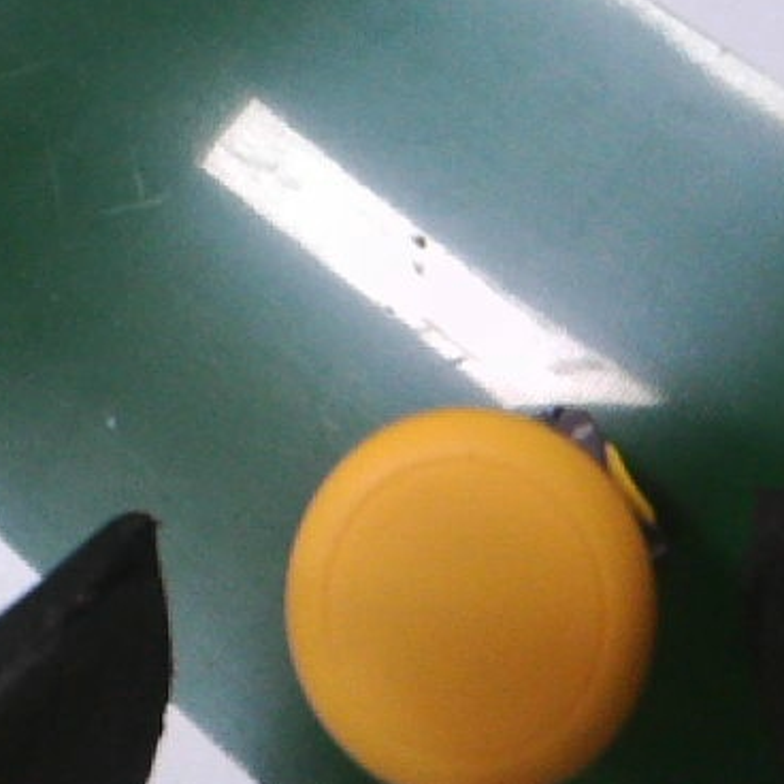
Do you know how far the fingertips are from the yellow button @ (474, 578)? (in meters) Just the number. 0.011
